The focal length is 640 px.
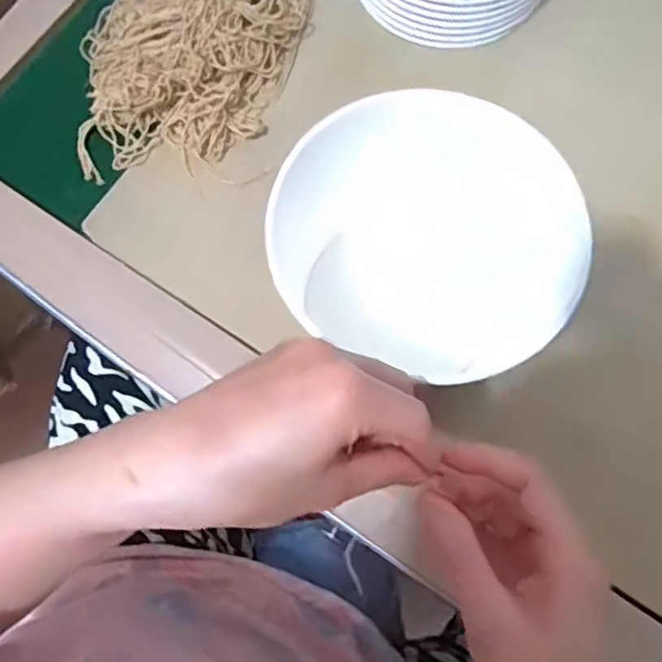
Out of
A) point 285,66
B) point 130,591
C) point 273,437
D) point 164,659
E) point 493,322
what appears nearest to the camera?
point 273,437

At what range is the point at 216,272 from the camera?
49.1 centimetres

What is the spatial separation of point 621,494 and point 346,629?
0.261 m

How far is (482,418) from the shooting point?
43.3cm

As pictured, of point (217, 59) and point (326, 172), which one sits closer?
point (326, 172)

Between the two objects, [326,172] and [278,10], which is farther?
[278,10]

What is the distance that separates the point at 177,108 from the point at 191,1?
0.268ft

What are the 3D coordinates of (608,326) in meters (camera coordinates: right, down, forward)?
(0.190, -0.004, 0.455)

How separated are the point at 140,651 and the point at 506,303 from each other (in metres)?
0.288

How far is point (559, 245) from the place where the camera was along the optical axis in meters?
0.332

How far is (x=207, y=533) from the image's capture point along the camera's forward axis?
1.841 feet

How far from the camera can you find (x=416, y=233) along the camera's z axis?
34.1cm

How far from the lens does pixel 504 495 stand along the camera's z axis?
0.299 m

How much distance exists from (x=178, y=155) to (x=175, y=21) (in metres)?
0.103

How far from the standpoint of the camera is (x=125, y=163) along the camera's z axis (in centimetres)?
49.3

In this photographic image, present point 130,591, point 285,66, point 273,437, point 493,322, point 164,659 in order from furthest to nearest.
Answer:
point 285,66 > point 130,591 > point 164,659 > point 493,322 > point 273,437

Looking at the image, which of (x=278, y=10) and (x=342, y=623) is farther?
(x=342, y=623)

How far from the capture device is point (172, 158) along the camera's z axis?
487mm

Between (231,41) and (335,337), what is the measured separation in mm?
290

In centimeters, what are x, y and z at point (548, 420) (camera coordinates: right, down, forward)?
(14.2, 5.8, 43.7)

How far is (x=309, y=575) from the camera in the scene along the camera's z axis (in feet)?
2.064

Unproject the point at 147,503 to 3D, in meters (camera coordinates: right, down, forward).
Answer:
(-0.068, 0.063, 0.236)

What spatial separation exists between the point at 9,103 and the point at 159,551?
0.400 metres
